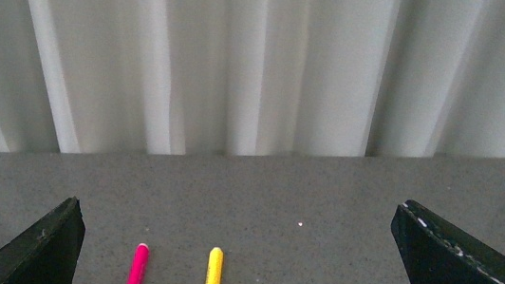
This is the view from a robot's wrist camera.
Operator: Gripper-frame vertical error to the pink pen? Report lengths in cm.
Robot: 28.2 cm down in the wrist view.
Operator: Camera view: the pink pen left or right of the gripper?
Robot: Pretty sure it's left.
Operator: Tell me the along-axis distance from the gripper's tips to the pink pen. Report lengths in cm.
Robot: Looks like 22.8 cm.
